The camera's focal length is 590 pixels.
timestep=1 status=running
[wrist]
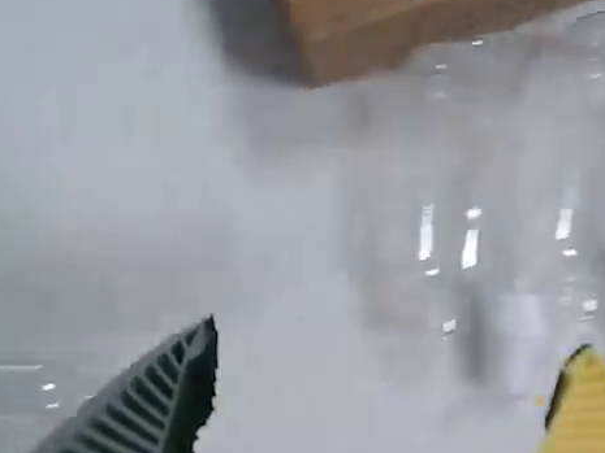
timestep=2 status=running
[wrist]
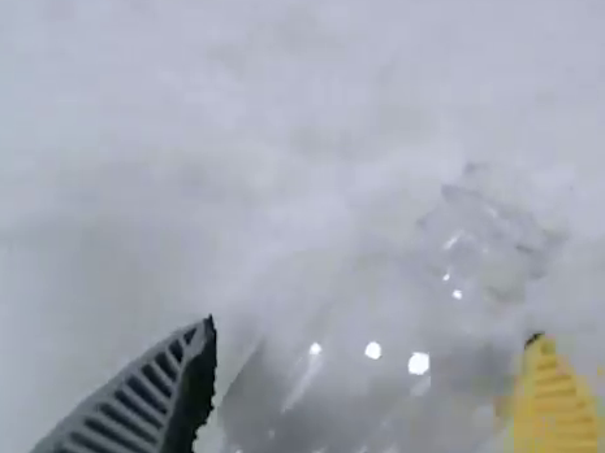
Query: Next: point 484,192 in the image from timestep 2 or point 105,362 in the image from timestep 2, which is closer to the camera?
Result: Between point 484,192 in the image from timestep 2 and point 105,362 in the image from timestep 2, the one that comes first in depth is point 484,192 in the image from timestep 2.
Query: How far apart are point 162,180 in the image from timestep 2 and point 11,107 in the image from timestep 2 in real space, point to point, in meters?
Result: The distance from point 162,180 in the image from timestep 2 to point 11,107 in the image from timestep 2 is 0.033 m.
